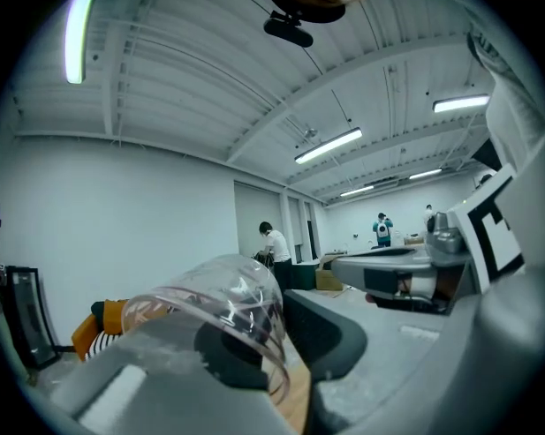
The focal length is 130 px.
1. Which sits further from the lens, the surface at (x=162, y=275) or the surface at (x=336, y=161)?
the surface at (x=336, y=161)
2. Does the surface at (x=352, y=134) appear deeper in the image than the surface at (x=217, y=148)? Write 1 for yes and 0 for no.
0
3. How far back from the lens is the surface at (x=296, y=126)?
2.08 m
